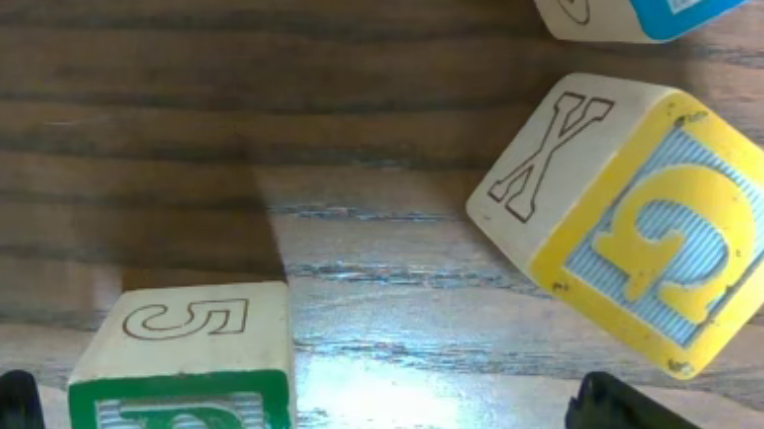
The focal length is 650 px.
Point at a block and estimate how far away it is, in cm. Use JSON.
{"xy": [638, 208], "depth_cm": 8.1}
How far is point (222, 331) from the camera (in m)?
0.096
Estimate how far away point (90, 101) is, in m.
0.107
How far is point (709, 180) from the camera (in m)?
0.081
